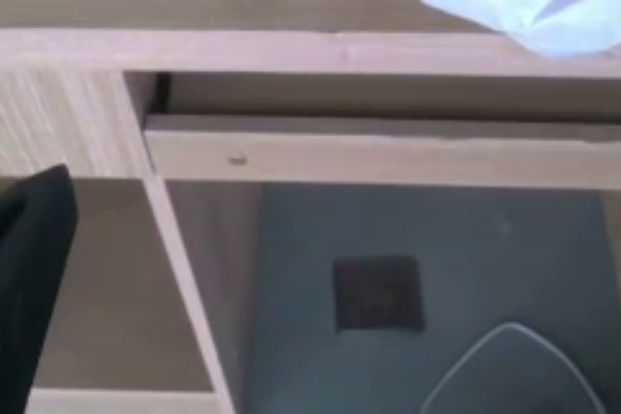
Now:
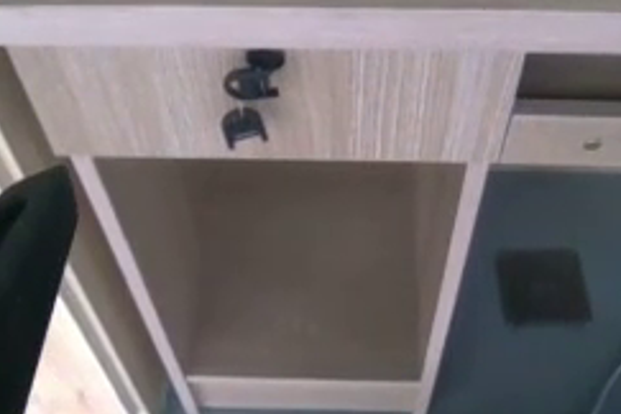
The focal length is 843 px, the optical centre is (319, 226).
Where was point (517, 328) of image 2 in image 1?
[346, 337]
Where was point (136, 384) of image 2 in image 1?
out of view
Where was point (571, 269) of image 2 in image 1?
[409, 277]
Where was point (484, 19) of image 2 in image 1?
[40, 37]
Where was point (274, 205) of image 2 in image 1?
[97, 215]
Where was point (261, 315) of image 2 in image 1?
[70, 325]
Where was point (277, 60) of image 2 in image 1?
out of view
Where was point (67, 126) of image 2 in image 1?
out of view
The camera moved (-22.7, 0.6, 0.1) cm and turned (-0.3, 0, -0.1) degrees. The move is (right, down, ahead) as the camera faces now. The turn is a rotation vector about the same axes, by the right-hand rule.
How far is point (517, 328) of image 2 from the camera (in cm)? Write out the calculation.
Match in image 1: (346, 337)
Lens distortion: small
Without the rotation = (346, 337) rotated by (0.3, 0, 0.1) degrees = (346, 333)
Disparity in x = 346 - 517 = -171 px
Pixels from centre = 346 - 319 = 27 px
Depth = (focal length * move right - pixels from centre * move ahead) / disparity = (843 * (-22.7) - 27 * 0.1) / (-171) = (-19136.1 - 2.7) / (-171) = -19138.8 / (-171) = 111.9 cm
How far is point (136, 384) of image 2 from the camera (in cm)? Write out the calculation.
Match in image 1: out of view, so can't triangulate
Depth: about 92.6 cm
